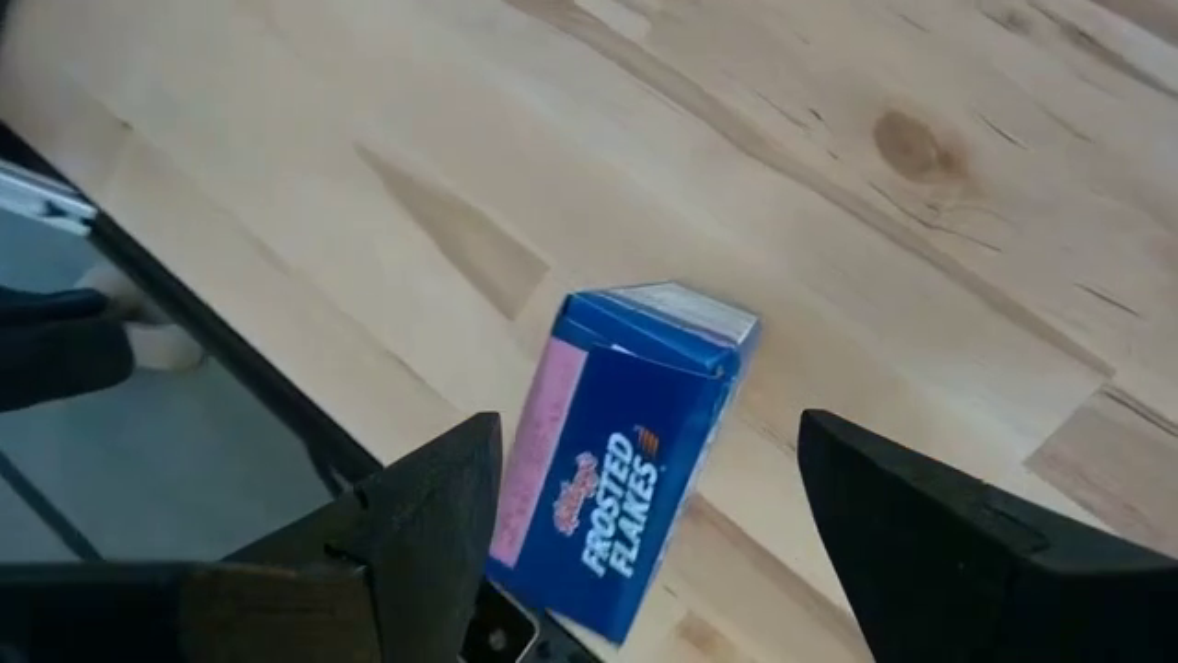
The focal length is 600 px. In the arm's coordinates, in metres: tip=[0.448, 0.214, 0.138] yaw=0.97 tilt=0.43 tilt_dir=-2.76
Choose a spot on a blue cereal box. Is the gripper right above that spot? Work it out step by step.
Blue cereal box: pixel (648, 348)
Spot straight below the gripper: (676, 413)
Error right in the picture ≈ -0.006 m
Error up in the picture ≈ 0.013 m
Picture right, in the arm's axes = (cos(yaw), sin(yaw)) = (cos(0.97), sin(0.97)) = (0.565, 0.825)
Picture up, in the arm's axes = (-sin(yaw), cos(yaw)) = (-0.825, 0.565)
Move = error right × picture right + error up × picture up = -0.006 × (0.565, 0.825) + 0.013 × (-0.825, 0.565) = (-0.014, 0.002) m
New position = tip + move = (0.448, 0.214) + (-0.014, 0.002) = (0.434, 0.216) m
Distance to move = √((-0.014)² + 0.002²) = 0.014 m
Lined up (within 0.02 m)? 0.014 < 0.02, so yes
